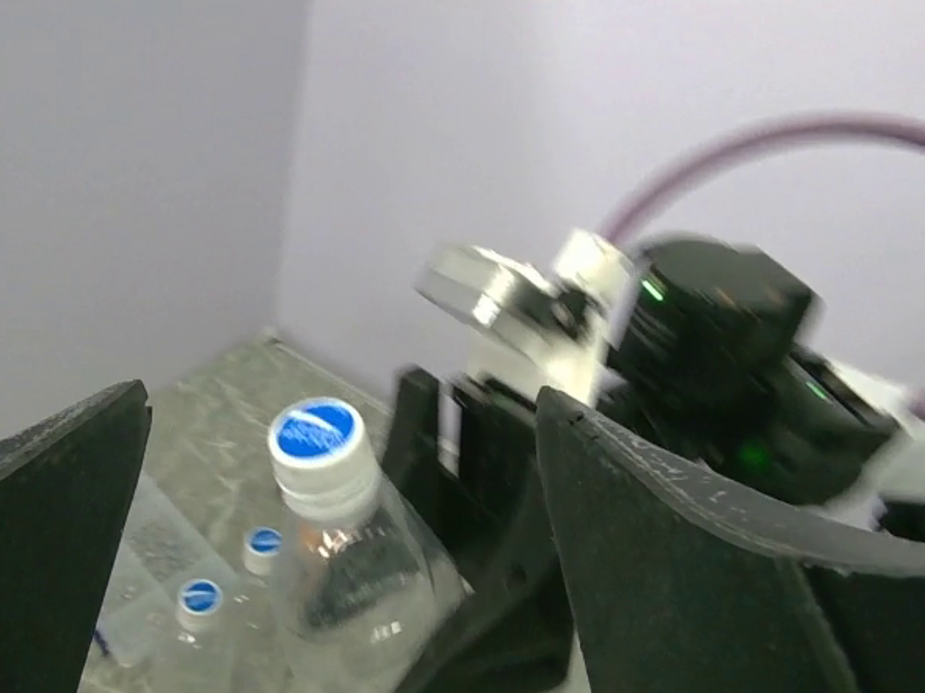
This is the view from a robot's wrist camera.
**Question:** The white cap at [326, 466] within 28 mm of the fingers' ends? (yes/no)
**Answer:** no

